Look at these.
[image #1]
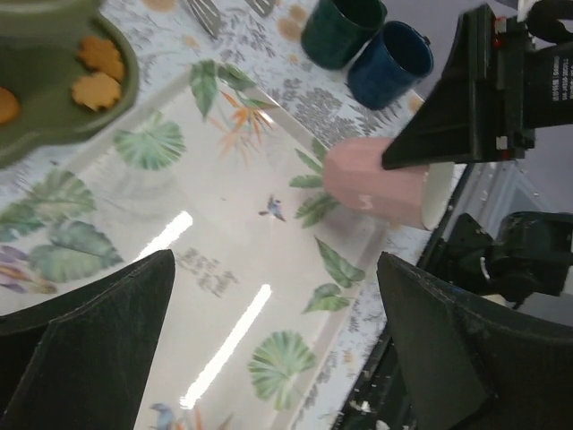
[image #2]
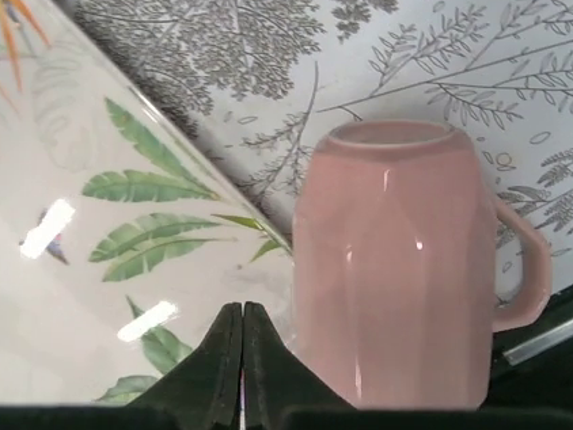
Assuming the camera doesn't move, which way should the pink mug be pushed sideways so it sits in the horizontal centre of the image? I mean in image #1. Left
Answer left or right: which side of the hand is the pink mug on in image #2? Right
